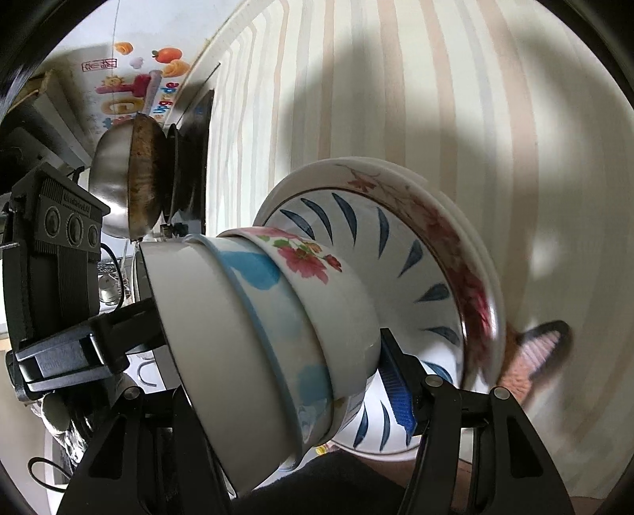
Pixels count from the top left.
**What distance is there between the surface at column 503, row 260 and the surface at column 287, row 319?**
Taking depth into account, the surface at column 503, row 260 and the surface at column 287, row 319 are 10.4 centimeters apart.

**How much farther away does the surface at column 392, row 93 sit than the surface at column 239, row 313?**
Along the optical axis, the surface at column 392, row 93 is offset behind the surface at column 239, row 313 by 5.6 centimeters.

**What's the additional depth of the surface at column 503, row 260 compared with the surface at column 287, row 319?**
Measured from the camera, the surface at column 503, row 260 sits behind the surface at column 287, row 319 by 2.6 centimeters.

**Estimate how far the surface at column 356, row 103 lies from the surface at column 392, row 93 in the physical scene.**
The direct distance between the surface at column 392, row 93 and the surface at column 356, row 103 works out to 3.0 centimeters.

